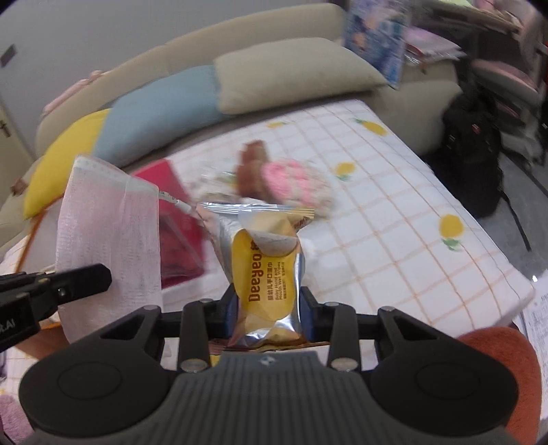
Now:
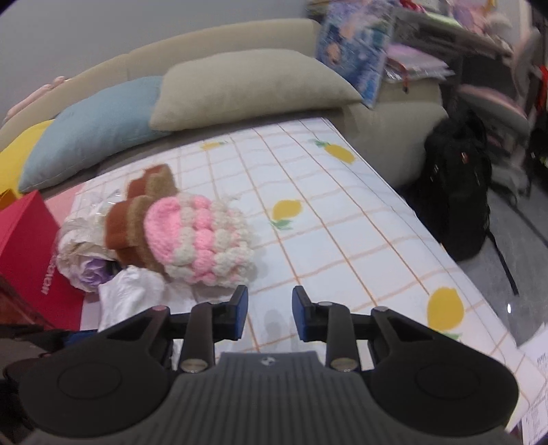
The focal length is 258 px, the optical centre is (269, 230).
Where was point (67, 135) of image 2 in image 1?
[138, 121]
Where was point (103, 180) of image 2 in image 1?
[185, 155]
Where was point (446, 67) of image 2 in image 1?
[458, 49]
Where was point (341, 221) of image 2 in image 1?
[382, 175]
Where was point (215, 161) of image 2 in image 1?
[283, 136]
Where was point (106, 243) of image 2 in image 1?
[238, 191]
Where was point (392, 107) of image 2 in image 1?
[413, 87]
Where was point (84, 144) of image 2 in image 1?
[157, 128]
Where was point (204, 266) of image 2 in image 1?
[308, 199]
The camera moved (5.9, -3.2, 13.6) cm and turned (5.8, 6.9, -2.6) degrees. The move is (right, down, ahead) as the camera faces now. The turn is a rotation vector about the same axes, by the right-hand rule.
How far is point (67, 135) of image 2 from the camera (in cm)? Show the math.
Same point in image 1: (138, 121)
Lens distortion: too large to triangulate
Depth ≈ 42.8 cm
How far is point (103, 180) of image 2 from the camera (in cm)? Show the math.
Same point in image 1: (185, 155)
Lens distortion: too large to triangulate
Depth ≈ 40.8 cm
